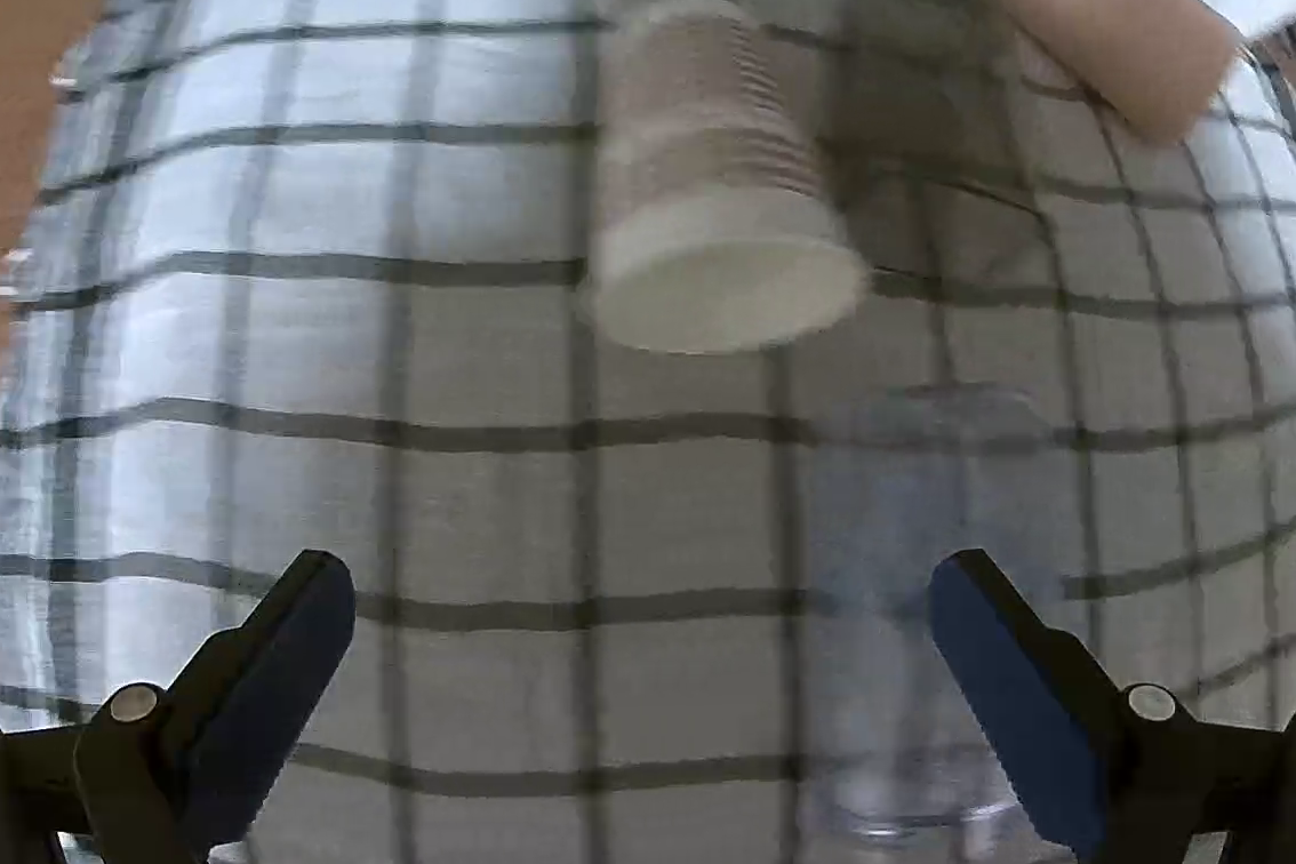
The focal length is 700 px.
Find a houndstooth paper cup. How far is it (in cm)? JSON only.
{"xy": [721, 247], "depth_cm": 15.9}
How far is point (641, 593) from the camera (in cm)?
19.9
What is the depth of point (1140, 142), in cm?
25.8
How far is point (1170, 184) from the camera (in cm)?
25.3
